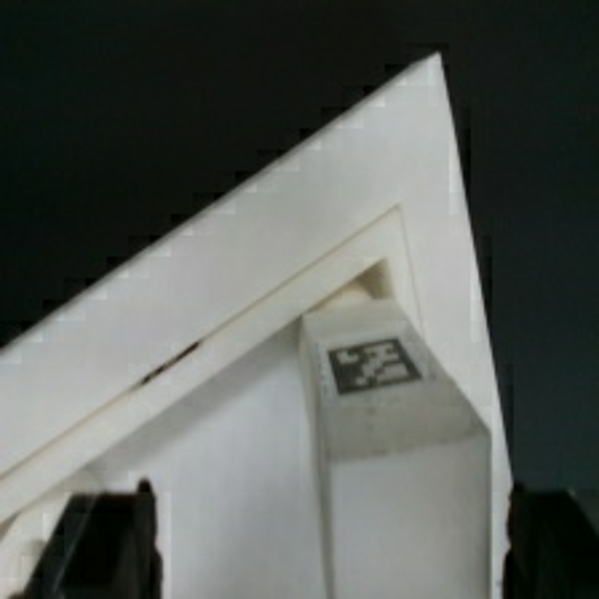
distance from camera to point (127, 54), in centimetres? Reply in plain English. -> Along the camera's viewing axis, point (127, 54) is 15.0 centimetres out.
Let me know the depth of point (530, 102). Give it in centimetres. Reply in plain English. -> Along the camera's viewing axis, point (530, 102) is 16.2 centimetres out.
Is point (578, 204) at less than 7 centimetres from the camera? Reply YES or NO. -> NO
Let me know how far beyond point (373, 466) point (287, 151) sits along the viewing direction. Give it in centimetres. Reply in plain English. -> Depth-wise, point (287, 151) exceeds point (373, 466) by 8.1 centimetres.
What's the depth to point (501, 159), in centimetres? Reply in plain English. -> The scene depth at point (501, 159) is 16.4 centimetres.
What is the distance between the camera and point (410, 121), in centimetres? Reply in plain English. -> Along the camera's viewing axis, point (410, 121) is 13.3 centimetres out.
